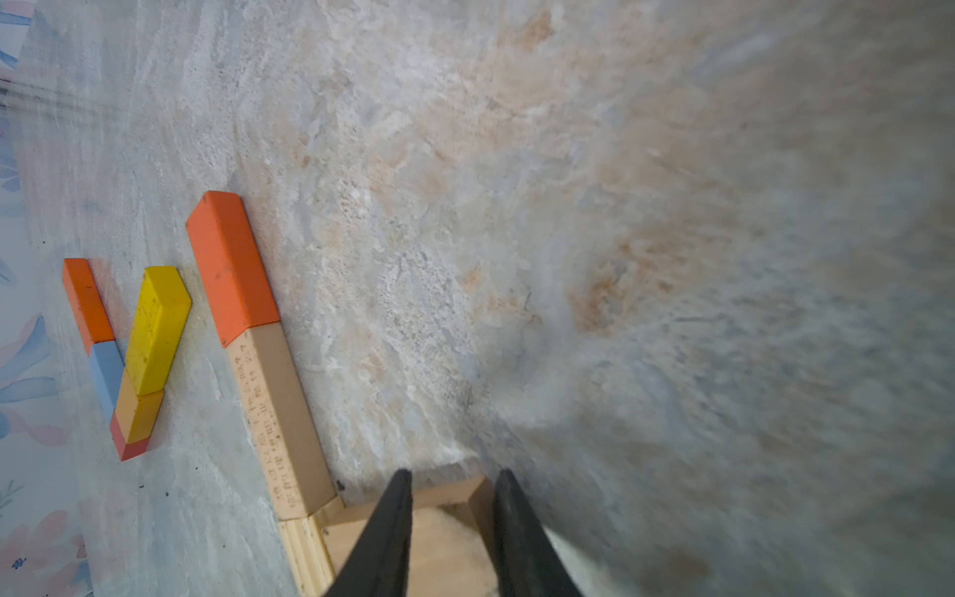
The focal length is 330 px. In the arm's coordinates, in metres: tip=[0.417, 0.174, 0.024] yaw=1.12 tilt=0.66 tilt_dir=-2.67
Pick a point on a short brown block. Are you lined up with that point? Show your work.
Short brown block: pixel (447, 495)
Spot straight below the gripper: (459, 487)
Offset right in the picture ≈ -0.006 m
Offset up in the picture ≈ -0.005 m
Picture right, in the arm's axes = (cos(yaw), sin(yaw)) = (cos(1.12), sin(1.12)) = (0.436, 0.900)
Picture up, in the arm's axes = (-sin(yaw), cos(yaw)) = (-0.900, 0.436)
Move = offset right × picture right + offset up × picture up = -0.006 × (0.436, 0.900) + (-0.005) × (-0.900, 0.436) = (0.002, -0.008) m
New position = tip + move = (0.417, 0.174) + (0.002, -0.008) = (0.419, 0.166) m
Distance to move = √(0.002² + (-0.008)²) = 0.008 m
Lined up (within 0.02 m)? 0.008 < 0.02, so yes
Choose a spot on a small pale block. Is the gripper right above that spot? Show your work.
Small pale block: pixel (302, 547)
Spot straight below the gripper: (459, 487)
Offset right in the picture ≈ -0.073 m
Offset up in the picture ≈ -0.047 m
Picture right, in the arm's axes = (cos(yaw), sin(yaw)) = (cos(1.12), sin(1.12)) = (0.436, 0.900)
Picture up, in the arm's axes = (-sin(yaw), cos(yaw)) = (-0.900, 0.436)
Move = offset right × picture right + offset up × picture up = -0.073 × (0.436, 0.900) + (-0.047) × (-0.900, 0.436) = (0.010, -0.086) m
New position = tip + move = (0.417, 0.174) + (0.010, -0.086) = (0.427, 0.088) m
Distance to move = √(0.010² + (-0.086)²) = 0.087 m
Lined up (within 0.02 m)? 0.087 ≥ 0.02, so no
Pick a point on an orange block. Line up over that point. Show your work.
Orange block: pixel (230, 263)
Spot straight below the gripper: (459, 487)
Offset right in the picture ≈ -0.111 m
Offset up in the picture ≈ 0.060 m
Picture right, in the arm's axes = (cos(yaw), sin(yaw)) = (cos(1.12), sin(1.12)) = (0.436, 0.900)
Picture up, in the arm's axes = (-sin(yaw), cos(yaw)) = (-0.900, 0.436)
Move = offset right × picture right + offset up × picture up = -0.111 × (0.436, 0.900) + 0.060 × (-0.900, 0.436) = (-0.102, -0.074) m
New position = tip + move = (0.417, 0.174) + (-0.102, -0.074) = (0.315, 0.100) m
Distance to move = √((-0.102)² + (-0.074)²) = 0.126 m
Lined up before the move (within 0.02 m)? 0.126 ≥ 0.02, so no
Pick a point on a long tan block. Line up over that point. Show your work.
Long tan block: pixel (279, 413)
Spot straight below the gripper: (459, 487)
Offset right in the picture ≈ -0.084 m
Offset up in the picture ≈ 0.002 m
Picture right, in the arm's axes = (cos(yaw), sin(yaw)) = (cos(1.12), sin(1.12)) = (0.436, 0.900)
Picture up, in the arm's axes = (-sin(yaw), cos(yaw)) = (-0.900, 0.436)
Move = offset right × picture right + offset up × picture up = -0.084 × (0.436, 0.900) + 0.002 × (-0.900, 0.436) = (-0.038, -0.075) m
New position = tip + move = (0.417, 0.174) + (-0.038, -0.075) = (0.379, 0.099) m
Distance to move = √((-0.038)² + (-0.075)²) = 0.084 m
Lined up before the move (within 0.02 m)? 0.084 ≥ 0.02, so no
